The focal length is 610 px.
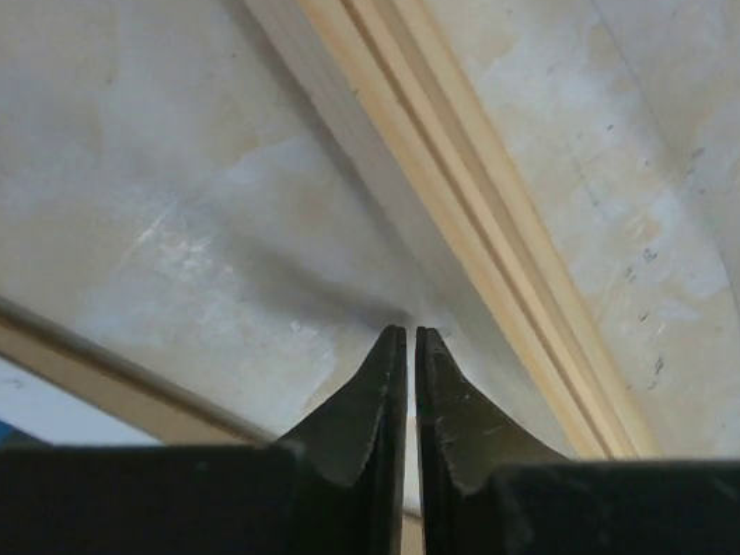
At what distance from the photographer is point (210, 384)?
0.16 meters

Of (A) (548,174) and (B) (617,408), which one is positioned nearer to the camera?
(A) (548,174)

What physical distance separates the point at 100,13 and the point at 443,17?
0.214ft

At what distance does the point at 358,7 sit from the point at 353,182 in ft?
0.12

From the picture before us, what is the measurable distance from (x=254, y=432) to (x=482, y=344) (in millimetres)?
65

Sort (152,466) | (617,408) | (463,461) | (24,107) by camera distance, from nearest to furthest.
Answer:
(152,466)
(463,461)
(24,107)
(617,408)

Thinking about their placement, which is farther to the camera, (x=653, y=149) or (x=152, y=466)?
(x=653, y=149)

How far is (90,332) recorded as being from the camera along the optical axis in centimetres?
14.5

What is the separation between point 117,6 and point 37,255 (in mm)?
56

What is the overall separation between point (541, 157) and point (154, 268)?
0.09 metres

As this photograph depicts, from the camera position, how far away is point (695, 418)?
18.4cm

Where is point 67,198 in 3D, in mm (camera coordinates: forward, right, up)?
(129, -62, 17)

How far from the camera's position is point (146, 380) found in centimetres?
15.3

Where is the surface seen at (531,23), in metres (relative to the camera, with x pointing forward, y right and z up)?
(0.122, 0.034, 0.053)

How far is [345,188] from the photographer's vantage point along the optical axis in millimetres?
135

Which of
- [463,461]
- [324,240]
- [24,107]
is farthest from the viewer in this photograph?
[324,240]

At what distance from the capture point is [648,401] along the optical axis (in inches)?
6.99

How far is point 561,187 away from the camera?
14.1 cm

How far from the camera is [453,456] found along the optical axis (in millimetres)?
73

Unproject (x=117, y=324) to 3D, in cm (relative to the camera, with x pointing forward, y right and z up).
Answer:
(14.4, -5.8, -1.1)

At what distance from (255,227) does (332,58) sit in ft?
0.13

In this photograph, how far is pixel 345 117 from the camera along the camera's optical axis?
127 mm
